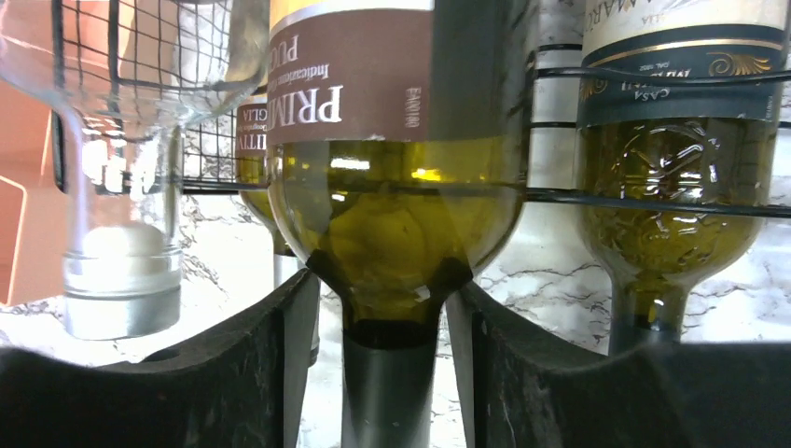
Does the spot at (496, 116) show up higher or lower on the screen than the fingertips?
Higher
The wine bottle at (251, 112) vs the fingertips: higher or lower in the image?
Higher
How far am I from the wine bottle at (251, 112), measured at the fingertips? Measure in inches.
Roughly 4.6 inches
